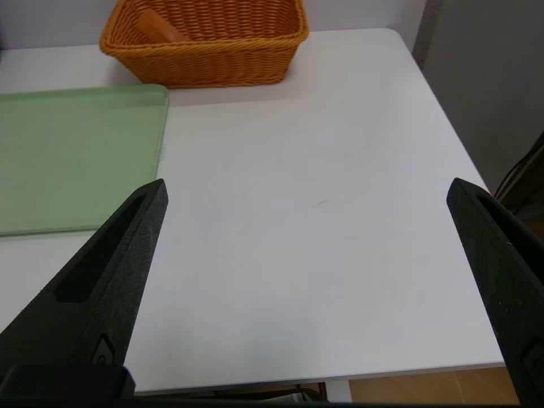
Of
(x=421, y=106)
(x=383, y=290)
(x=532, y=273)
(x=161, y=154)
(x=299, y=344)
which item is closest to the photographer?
(x=532, y=273)

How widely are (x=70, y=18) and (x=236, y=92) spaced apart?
0.343 m

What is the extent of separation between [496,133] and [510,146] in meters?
0.047

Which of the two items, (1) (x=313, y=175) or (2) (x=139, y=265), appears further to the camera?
(1) (x=313, y=175)

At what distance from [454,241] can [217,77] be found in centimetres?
39.5

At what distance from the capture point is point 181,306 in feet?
1.153

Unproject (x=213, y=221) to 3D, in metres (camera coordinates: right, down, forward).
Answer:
(-0.065, 0.019, 0.412)

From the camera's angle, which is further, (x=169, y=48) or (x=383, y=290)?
(x=169, y=48)

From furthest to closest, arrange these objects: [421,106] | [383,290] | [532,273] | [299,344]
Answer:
1. [421,106]
2. [383,290]
3. [299,344]
4. [532,273]

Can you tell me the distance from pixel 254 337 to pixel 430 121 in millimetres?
377

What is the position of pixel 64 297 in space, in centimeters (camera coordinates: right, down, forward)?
(-4.3, 1.9, 7.6)

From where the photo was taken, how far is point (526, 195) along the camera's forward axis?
1.357 m

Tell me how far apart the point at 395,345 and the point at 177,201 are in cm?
27.6

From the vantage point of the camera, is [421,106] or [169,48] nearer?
[169,48]

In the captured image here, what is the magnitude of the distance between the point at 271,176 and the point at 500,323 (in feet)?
1.224

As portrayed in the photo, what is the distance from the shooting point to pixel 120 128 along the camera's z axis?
0.511 meters

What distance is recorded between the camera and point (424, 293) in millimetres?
352

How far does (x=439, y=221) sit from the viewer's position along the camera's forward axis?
0.404 metres

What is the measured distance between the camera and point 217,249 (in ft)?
1.278

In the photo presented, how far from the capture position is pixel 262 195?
433mm

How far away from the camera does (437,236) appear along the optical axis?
39.2 centimetres

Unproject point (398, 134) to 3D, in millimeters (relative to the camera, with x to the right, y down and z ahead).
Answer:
(169, -93, 492)

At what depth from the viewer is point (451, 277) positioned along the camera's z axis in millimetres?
362
